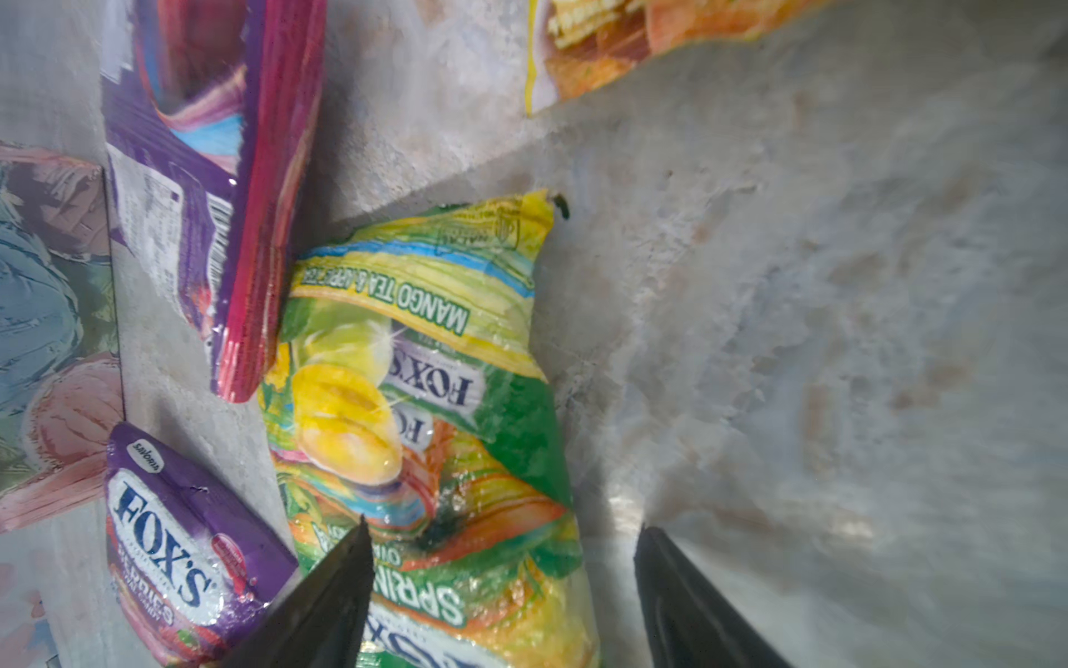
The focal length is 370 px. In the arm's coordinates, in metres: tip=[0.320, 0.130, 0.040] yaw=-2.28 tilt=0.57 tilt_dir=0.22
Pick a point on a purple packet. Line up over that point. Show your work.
Purple packet: at (198, 562)
Spot straight below the gripper: (501, 548)
Offset right in the picture ~ -0.174 m
Offset up in the picture ~ -0.068 m
Picture right, in the arm's axes = (cos(yaw), sin(yaw)) = (cos(-2.28), sin(-2.28)) = (-0.651, -0.759)
Picture up, in the arm's axes = (-sin(yaw), cos(yaw)) = (0.759, -0.651)
Move = offset right * picture right + offset up * picture up = -0.174 * (-0.651, -0.759) + (-0.068) * (0.759, -0.651) = (0.062, 0.176) m
New position = tip + move = (0.320, 0.130) + (0.062, 0.176) = (0.382, 0.306) m
Distance to move = sqrt(0.062**2 + 0.176**2) = 0.187 m
Lined up before moving (within 0.02 m)? 0.187 >= 0.02, so no
